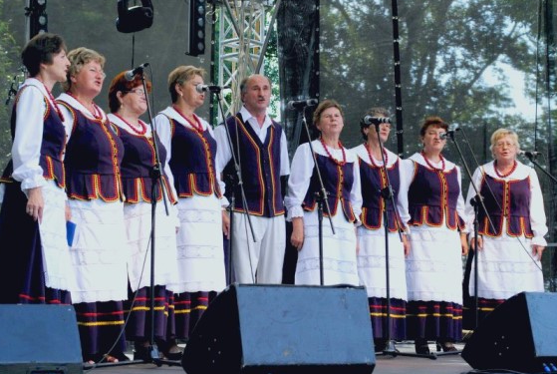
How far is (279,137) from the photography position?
641 cm

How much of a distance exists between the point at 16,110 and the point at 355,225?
2709mm

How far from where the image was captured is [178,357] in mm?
5752

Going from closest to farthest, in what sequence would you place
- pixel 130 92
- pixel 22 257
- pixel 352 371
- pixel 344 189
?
pixel 352 371 → pixel 22 257 → pixel 130 92 → pixel 344 189

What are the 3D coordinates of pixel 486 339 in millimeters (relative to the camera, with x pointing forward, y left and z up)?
(4605, -935, -685)

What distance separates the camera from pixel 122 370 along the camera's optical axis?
16.3ft

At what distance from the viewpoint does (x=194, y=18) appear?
8151 millimetres

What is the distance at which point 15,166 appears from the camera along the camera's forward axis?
472 centimetres

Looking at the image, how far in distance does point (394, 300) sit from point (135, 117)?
2.31 metres

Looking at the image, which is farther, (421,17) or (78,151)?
(421,17)

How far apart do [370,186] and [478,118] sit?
2.26m

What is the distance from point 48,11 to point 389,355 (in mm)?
5116

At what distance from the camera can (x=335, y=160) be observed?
21.8ft

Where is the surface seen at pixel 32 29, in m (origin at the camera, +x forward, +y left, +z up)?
(6.91, 1.66, 1.06)

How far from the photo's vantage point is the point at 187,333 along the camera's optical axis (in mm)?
5781

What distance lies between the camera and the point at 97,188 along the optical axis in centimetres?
519

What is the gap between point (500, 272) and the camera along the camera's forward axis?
7.27 meters

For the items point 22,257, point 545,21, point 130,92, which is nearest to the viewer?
point 22,257

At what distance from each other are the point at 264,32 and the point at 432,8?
5.42 ft

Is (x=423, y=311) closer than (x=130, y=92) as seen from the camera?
No

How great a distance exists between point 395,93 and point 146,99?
4.30 metres

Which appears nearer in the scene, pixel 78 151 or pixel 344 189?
pixel 78 151

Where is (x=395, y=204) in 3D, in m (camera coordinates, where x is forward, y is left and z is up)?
(6.41, -0.73, -0.11)
